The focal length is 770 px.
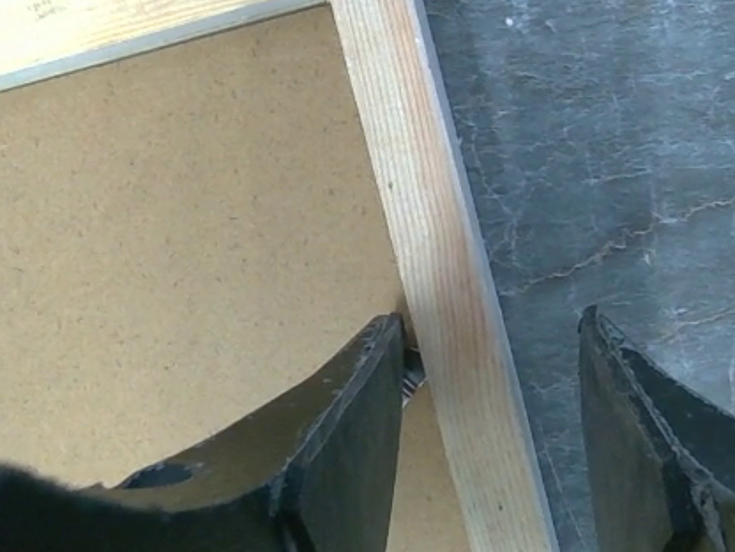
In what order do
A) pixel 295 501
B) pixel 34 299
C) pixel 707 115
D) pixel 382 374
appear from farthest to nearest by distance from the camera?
pixel 34 299 > pixel 707 115 > pixel 382 374 > pixel 295 501

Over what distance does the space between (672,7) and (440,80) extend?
0.166 feet

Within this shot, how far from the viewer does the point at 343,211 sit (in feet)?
0.518

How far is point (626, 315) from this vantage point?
156mm

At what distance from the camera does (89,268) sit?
0.555 feet

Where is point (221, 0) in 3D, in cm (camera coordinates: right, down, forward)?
(-2.7, -5.2, 14.9)

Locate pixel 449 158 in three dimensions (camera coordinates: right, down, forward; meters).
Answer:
(0.016, -0.022, 0.143)

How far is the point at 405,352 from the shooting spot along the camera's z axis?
15.6 cm

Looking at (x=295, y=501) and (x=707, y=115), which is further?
(x=707, y=115)

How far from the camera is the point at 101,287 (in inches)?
6.66

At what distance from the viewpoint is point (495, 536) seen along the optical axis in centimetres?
15.4

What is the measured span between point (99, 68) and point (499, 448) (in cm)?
11.1

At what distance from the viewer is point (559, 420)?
0.529 ft

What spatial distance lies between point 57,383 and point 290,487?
0.377ft

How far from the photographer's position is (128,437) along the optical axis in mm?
171

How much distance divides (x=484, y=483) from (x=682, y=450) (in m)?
0.079

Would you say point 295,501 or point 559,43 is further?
point 559,43

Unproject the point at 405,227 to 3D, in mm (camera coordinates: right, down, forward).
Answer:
(8, -9, 147)

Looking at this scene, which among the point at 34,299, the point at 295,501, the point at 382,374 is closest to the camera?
the point at 295,501

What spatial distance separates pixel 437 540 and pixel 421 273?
0.059 metres

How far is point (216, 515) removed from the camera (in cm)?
5.2

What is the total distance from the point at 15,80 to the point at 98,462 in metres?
0.080

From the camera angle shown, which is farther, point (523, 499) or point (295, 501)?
point (523, 499)
